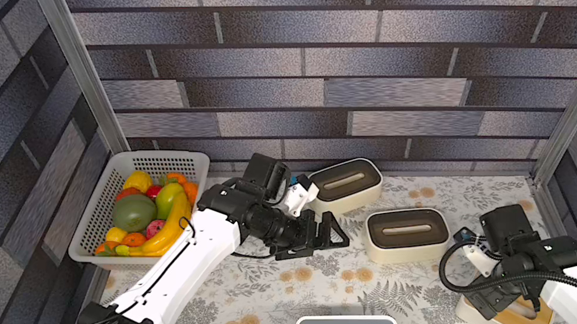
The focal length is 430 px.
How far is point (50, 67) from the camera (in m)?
0.902
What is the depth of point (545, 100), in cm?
109.5
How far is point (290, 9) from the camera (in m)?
0.917
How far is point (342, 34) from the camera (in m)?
0.963
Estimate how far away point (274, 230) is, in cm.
69.0
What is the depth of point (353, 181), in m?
1.151
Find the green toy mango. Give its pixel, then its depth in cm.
(135, 213), 101.9 cm
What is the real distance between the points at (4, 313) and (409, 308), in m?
0.795
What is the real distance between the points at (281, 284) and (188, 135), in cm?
49.3
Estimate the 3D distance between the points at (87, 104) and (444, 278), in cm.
93.1
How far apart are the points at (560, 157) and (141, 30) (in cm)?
112.9
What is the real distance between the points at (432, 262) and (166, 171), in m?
0.745
